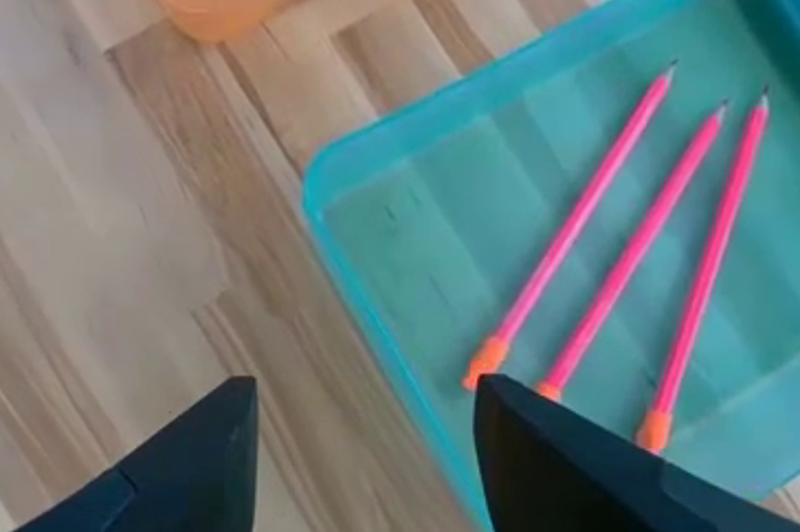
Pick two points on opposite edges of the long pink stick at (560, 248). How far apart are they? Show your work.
Real size ~ 17.8 cm
Opposite edges: (470, 387), (674, 74)
Size in the image = sqrt((674 - 470)**2 + (387 - 74)**2) = 374 px
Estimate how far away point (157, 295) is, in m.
0.305
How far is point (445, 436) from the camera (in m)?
0.301
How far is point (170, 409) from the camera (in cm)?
30.1
